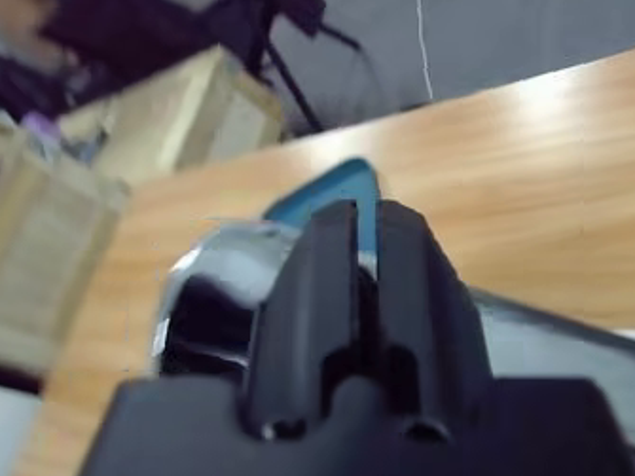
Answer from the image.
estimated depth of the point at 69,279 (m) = 1.2
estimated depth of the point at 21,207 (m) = 1.1
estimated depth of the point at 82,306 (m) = 0.9
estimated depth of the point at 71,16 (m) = 1.6
